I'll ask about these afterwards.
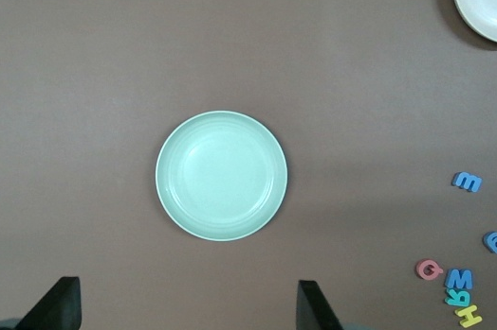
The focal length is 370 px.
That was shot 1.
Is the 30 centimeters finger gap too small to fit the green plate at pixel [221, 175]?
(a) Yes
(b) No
(b) No
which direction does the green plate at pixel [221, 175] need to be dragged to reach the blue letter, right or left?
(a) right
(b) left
(a) right
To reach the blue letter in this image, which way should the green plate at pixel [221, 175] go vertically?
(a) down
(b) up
(a) down
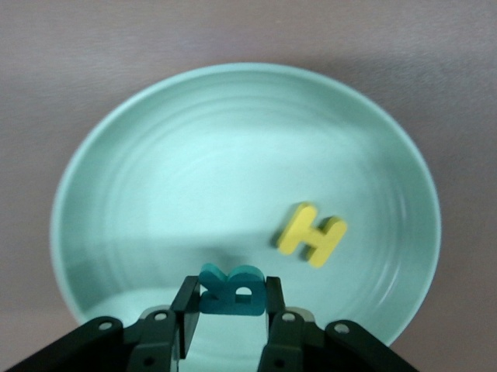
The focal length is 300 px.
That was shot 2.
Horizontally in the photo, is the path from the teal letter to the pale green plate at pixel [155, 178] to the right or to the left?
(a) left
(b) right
(a) left
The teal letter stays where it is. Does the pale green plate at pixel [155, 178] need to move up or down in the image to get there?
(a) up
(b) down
(b) down
